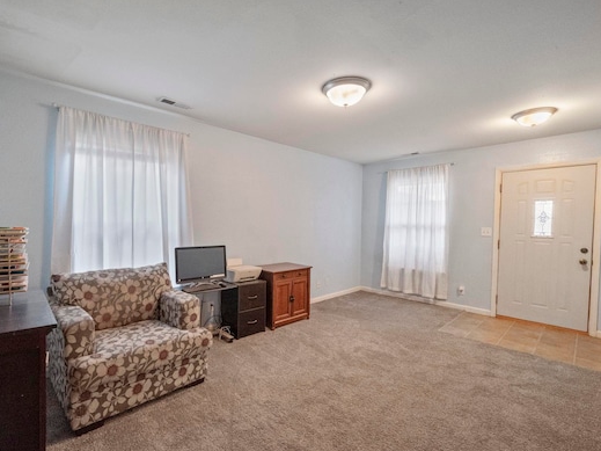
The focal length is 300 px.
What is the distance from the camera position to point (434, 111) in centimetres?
321

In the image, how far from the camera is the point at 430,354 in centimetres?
315

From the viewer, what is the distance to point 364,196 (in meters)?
6.05

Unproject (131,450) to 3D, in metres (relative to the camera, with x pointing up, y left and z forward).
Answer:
(-1.30, 0.98, 1.63)

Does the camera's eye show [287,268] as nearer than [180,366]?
No

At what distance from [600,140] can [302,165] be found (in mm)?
3634

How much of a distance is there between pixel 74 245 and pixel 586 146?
18.9 feet

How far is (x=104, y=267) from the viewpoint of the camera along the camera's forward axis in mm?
2679

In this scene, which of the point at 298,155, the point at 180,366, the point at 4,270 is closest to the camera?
the point at 4,270

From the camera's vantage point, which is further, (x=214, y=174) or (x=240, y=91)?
(x=214, y=174)

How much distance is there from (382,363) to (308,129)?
2735 mm

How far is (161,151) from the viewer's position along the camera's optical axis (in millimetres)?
3087

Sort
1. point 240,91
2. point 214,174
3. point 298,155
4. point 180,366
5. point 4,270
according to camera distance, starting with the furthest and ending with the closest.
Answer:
point 298,155 > point 214,174 > point 240,91 > point 180,366 > point 4,270

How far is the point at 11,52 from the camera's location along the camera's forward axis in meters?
1.99

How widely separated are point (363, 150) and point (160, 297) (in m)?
3.65

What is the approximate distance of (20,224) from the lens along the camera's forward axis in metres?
2.31

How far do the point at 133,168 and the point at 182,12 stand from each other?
1.70 meters

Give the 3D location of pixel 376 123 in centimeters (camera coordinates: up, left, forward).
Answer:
(116, -85, 356)

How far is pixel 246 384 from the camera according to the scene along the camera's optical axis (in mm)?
2395

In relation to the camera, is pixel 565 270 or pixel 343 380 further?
pixel 565 270

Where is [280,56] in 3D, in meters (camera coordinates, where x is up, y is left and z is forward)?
(1.17, 0.15, 2.11)

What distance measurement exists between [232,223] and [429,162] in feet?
11.3

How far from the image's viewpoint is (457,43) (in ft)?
6.62
